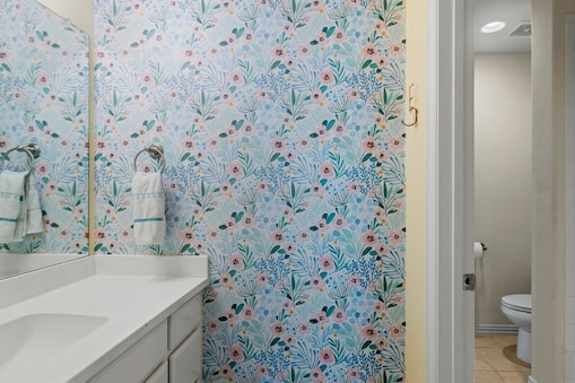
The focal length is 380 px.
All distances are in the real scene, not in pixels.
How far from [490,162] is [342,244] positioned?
2097 mm

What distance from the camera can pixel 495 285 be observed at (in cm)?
316

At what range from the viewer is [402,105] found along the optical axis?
5.87 ft

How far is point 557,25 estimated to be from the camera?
2142 mm

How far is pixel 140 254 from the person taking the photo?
1918 mm

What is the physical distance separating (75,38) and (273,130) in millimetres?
999

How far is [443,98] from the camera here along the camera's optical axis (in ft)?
3.98

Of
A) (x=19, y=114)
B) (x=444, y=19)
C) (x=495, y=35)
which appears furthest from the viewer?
(x=495, y=35)

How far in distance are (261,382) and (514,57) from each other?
3.32 metres

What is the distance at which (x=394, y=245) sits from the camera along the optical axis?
177 cm

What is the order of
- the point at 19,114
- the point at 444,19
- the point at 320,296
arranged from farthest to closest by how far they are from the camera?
1. the point at 320,296
2. the point at 19,114
3. the point at 444,19

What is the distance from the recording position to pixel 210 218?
6.16 ft

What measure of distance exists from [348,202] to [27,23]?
150cm

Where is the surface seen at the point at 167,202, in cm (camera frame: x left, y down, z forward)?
(58, 6, 190)

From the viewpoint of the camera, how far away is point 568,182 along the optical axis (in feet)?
6.80

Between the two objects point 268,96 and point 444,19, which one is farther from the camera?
point 268,96

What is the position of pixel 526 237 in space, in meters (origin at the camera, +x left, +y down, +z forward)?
(-2.08, 0.40, 3.13)

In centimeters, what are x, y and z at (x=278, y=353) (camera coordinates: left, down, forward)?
(4, 79, 182)

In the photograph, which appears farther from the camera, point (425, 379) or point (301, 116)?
point (301, 116)

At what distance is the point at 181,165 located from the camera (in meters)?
1.91

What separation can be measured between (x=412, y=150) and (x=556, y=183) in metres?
1.12

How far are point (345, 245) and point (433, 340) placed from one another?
671mm
